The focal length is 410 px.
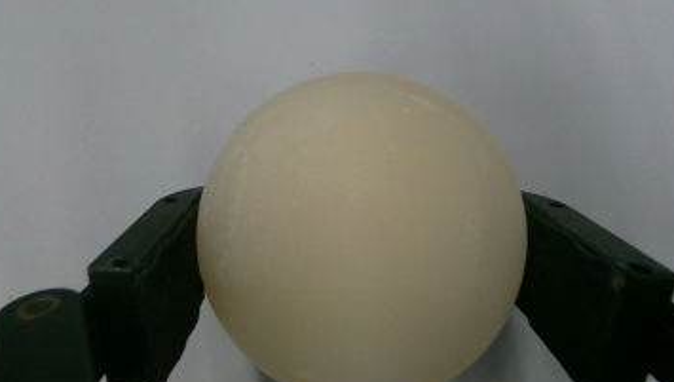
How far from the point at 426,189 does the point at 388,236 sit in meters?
0.01

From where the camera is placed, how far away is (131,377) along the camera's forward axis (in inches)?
2.52

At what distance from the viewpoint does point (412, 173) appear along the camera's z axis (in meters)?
0.07

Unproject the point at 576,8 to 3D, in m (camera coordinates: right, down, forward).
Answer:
(0.067, -0.051, 0.118)

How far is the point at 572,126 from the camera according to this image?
115 mm

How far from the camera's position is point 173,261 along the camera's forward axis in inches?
2.69

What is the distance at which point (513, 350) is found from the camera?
0.360 feet

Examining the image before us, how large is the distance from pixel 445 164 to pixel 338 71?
5.8 centimetres

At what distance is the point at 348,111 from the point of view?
0.240 ft

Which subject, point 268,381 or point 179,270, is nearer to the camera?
point 179,270

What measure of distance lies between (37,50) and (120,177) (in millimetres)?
49

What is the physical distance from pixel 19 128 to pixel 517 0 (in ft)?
0.49

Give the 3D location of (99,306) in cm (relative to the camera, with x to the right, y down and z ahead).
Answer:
(-3.5, 1.7, 6.0)

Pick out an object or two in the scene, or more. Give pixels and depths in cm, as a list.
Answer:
- soap (359, 232): 6.6 cm

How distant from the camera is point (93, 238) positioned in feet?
0.37

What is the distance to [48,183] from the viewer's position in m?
0.12
